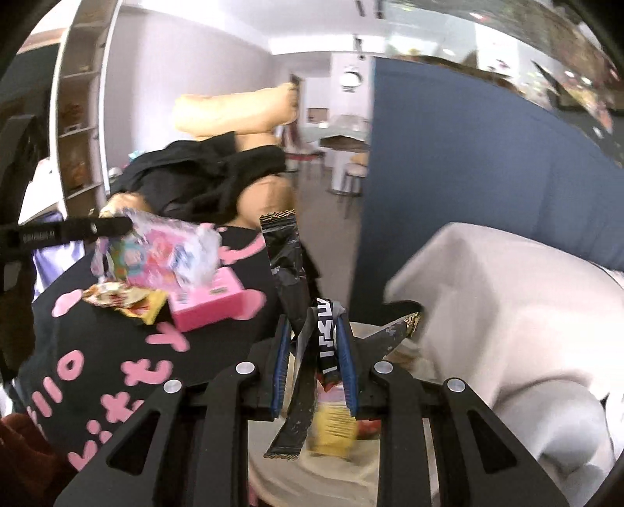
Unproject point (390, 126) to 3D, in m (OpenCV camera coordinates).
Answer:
(0.128, -0.223, 0.336)

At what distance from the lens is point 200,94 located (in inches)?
88.60

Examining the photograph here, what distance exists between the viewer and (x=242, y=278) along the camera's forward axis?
437 mm

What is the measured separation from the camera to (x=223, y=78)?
2504mm

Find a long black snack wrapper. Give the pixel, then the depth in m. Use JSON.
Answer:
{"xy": [289, 273], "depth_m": 0.114}

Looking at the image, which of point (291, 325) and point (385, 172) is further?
point (385, 172)

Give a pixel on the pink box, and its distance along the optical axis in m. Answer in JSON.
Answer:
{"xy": [207, 300], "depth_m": 0.311}

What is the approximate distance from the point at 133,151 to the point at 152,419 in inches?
103.62

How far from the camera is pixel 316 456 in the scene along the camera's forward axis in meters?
0.18

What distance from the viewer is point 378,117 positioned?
334mm

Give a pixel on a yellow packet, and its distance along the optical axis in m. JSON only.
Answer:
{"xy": [333, 432], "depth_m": 0.208}

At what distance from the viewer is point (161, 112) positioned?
6.015ft

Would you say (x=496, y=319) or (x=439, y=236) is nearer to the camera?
(x=496, y=319)

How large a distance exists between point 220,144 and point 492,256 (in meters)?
1.03

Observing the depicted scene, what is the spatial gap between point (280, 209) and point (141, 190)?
54.3cm

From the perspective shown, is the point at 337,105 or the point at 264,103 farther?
the point at 337,105

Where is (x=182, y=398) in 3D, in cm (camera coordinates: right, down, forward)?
(-4.2, 4.4, 6.0)

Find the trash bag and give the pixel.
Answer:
(279,458)

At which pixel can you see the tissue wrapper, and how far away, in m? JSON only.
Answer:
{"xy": [168, 249], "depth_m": 0.161}

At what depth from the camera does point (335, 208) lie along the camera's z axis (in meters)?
2.49

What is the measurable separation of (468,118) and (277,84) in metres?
5.01

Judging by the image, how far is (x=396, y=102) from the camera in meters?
0.31
